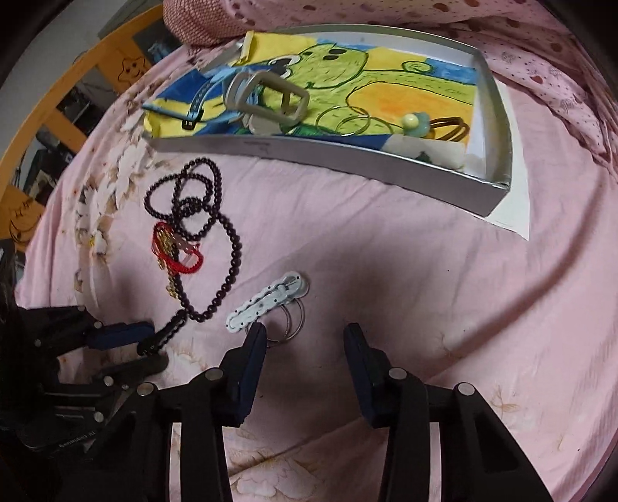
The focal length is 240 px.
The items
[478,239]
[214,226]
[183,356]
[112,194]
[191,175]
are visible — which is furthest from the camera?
[112,194]

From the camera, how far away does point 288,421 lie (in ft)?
0.361

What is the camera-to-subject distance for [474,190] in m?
0.101

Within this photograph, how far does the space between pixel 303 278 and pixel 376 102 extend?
168mm

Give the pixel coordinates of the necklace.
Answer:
[208,216]

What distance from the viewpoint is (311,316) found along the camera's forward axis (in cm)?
12.8

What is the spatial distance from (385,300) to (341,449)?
0.083m

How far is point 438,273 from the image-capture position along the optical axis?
4.60 inches

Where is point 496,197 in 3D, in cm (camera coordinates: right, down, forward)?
(10.8, -4.0, 9.7)

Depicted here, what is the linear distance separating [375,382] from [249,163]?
17.2 cm

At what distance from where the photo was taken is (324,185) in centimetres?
15.0

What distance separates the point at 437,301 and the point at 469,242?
4.3cm

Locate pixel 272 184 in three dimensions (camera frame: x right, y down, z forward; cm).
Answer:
(-2.3, -6.0, 16.1)

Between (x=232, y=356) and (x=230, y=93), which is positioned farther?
(x=230, y=93)

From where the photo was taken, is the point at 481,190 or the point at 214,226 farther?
the point at 214,226

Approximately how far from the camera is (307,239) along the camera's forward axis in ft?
0.464

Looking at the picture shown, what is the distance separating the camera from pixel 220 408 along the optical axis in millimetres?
62

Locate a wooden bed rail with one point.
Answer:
(58, 112)

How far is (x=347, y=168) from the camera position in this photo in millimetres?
143
